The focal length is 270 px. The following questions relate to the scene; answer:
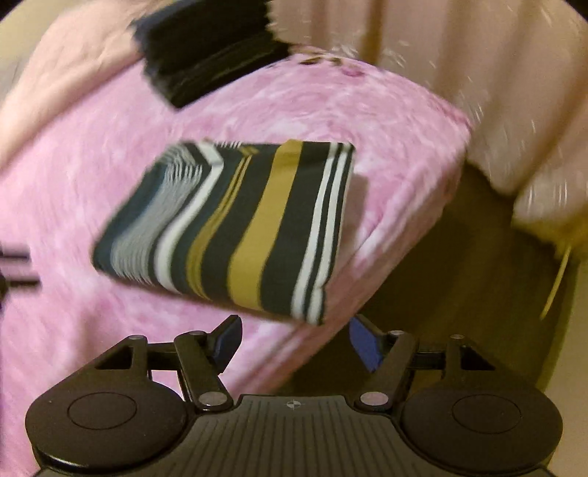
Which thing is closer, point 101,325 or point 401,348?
point 401,348

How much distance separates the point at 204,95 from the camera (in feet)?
1.756

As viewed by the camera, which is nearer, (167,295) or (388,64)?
(167,295)

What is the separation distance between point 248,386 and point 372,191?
293mm

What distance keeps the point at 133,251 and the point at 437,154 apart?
0.469 m

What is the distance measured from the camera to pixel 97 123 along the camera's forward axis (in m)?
0.556

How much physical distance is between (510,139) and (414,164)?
0.867 metres

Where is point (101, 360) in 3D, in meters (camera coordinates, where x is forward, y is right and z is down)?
(0.066, -0.059, 0.032)

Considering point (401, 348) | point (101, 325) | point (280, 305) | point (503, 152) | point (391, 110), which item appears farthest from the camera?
point (503, 152)

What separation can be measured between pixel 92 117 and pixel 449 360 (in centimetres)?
93.5

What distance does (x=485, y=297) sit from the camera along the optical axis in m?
0.846

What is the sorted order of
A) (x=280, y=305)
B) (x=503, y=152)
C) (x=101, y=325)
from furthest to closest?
(x=503, y=152), (x=101, y=325), (x=280, y=305)

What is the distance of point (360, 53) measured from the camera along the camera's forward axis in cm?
96.0

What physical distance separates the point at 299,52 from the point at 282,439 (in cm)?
80.2

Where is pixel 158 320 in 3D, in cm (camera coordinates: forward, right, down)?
(30.2, -16.1, 7.8)

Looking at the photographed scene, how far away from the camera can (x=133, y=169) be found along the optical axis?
445 mm

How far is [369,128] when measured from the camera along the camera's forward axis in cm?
42.1

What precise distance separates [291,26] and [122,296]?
5.343 feet

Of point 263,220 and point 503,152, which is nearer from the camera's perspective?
point 263,220

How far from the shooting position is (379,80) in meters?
0.499

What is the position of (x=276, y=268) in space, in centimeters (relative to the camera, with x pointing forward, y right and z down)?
(24.3, -1.3, 1.0)

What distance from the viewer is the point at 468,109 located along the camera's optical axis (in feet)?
2.779

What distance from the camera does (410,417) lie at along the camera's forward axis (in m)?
0.049
